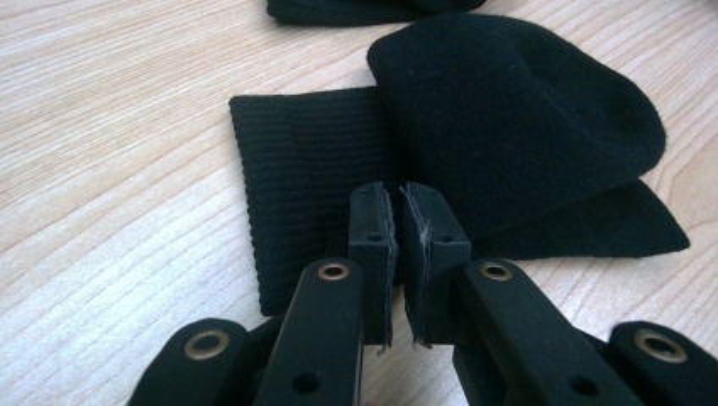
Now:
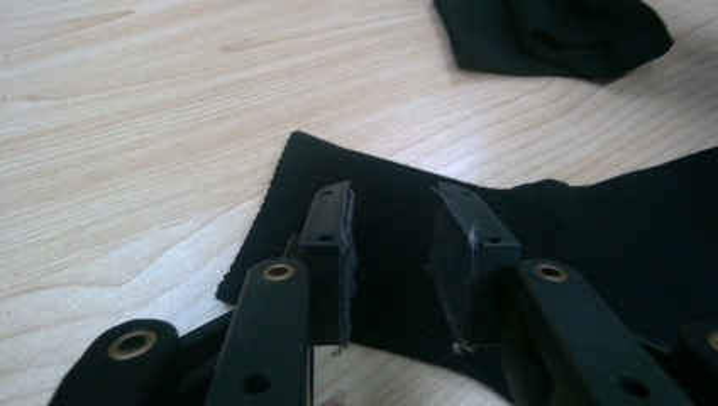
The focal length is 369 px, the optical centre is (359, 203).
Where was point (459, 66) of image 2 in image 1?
[277, 22]
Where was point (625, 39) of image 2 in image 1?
out of view
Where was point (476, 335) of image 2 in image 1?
on the gripper
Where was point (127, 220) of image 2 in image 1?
out of view
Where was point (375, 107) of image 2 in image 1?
[161, 86]
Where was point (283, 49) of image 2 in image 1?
[42, 21]
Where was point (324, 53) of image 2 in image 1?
[100, 21]
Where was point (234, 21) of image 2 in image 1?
out of view
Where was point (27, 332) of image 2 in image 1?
out of view
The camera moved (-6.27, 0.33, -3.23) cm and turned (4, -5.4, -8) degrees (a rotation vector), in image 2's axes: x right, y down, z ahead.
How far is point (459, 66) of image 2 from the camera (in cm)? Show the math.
In image 1: (277, 22)
Lens distortion: small
Without the rotation = (277, 22) rotated by (-4, 5.4, 8) degrees = (338, 48)
Disparity in x = 338 − 459 = -121 px
Pixels from centre = 338 − 359 = -21 px
Depth = (focal length × move right − pixels from centre × move ahead) ÷ disparity = (369 × (-6.27) − (-21) × (-3.23)) ÷ (-121) = (-2313.63 − 67.83) ÷ (-121) = -2381.46 ÷ (-121) = 19.7 cm
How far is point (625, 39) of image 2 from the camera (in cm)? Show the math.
In image 1: out of view, so can't triangulate
Estimated depth ≈ 20.1 cm
